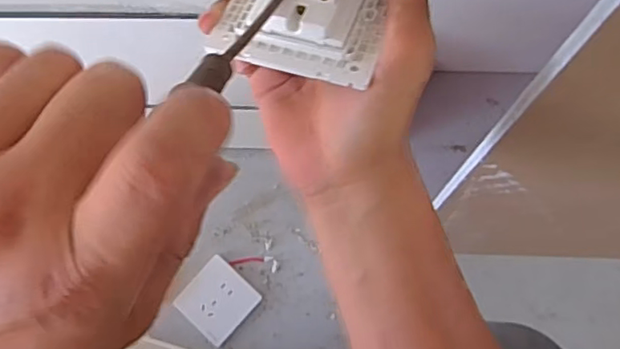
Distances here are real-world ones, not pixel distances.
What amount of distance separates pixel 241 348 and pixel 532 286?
1.223ft

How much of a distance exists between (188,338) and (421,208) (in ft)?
1.71

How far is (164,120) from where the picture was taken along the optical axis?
0.460 feet

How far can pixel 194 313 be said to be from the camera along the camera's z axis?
743mm

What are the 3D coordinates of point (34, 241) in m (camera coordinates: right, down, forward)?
(-0.071, 0.017, 0.145)

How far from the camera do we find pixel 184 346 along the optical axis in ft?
2.42

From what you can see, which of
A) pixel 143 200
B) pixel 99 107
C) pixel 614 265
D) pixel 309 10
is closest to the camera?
pixel 143 200

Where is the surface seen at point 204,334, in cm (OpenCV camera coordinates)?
(-13.5, 20.5, 73.9)

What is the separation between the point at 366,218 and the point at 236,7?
0.418ft

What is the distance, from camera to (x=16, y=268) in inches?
5.73

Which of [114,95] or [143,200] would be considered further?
[114,95]

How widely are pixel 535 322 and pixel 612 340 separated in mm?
86

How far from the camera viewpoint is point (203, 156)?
0.14m

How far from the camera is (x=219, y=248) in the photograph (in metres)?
0.76

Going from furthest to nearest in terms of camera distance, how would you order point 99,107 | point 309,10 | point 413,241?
1. point 413,241
2. point 309,10
3. point 99,107

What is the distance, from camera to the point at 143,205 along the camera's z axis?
0.14 m

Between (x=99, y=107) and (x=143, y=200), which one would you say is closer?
(x=143, y=200)

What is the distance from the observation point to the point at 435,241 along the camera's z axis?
0.32 meters

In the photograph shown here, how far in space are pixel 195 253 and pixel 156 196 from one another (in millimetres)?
643

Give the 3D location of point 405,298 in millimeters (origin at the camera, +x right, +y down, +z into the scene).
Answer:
(50, 65, 311)

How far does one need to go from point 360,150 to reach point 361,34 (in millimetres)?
55

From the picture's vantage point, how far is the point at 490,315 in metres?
0.74

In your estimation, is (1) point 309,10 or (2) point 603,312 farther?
(2) point 603,312
